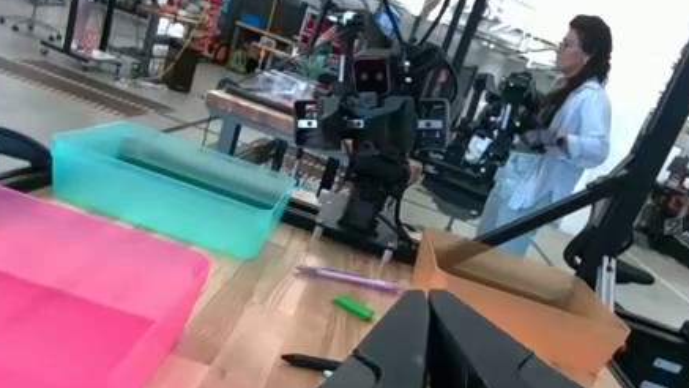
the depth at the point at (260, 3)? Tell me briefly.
450 cm or so.
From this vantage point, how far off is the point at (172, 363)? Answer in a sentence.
The point at (172, 363) sits about 39 cm away.
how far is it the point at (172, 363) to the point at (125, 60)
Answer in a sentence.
That's roughly 515 cm.
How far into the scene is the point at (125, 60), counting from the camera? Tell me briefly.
Close to 499 cm.
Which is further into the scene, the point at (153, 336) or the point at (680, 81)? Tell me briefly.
The point at (680, 81), I'd say.
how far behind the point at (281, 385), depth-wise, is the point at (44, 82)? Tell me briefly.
Looks like 406 cm.
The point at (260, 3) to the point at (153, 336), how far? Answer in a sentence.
They're about 454 cm apart.
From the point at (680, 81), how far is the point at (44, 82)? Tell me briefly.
Somewhere around 484 cm.
